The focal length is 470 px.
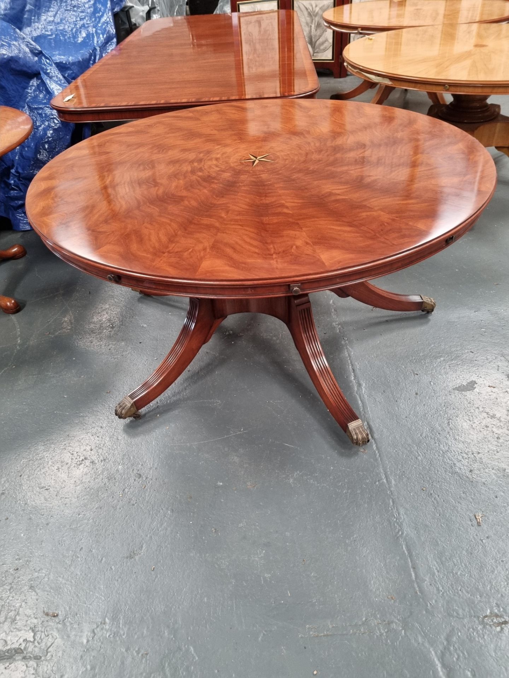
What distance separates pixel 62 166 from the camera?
1263mm

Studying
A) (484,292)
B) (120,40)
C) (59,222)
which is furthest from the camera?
(120,40)

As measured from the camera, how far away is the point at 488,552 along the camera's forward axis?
1084mm

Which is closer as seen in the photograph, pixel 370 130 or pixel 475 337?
pixel 370 130

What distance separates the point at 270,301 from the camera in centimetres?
140

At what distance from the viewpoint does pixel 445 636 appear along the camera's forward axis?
0.96 metres

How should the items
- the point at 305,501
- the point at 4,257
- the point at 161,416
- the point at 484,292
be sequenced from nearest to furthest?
1. the point at 305,501
2. the point at 161,416
3. the point at 484,292
4. the point at 4,257

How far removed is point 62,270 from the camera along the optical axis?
2178 mm

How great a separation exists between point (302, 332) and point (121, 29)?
3192 millimetres

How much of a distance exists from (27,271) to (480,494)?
79.3 inches

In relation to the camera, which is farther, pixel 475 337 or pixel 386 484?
pixel 475 337

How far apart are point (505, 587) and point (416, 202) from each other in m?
0.84

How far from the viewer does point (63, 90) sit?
5.86 ft

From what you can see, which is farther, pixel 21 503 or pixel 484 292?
pixel 484 292

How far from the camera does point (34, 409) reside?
151 centimetres

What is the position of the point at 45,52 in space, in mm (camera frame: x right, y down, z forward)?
(-1135, -1552, 2570)

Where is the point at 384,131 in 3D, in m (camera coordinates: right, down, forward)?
(0.36, -0.57, 1.31)

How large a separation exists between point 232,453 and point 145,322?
73cm

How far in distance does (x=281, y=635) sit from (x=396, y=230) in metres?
0.85

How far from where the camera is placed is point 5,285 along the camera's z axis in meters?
2.10

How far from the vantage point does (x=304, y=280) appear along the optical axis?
0.80m

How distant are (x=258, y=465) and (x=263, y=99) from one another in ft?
4.04

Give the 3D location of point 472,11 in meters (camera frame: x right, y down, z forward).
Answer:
(1.34, -2.01, 2.91)
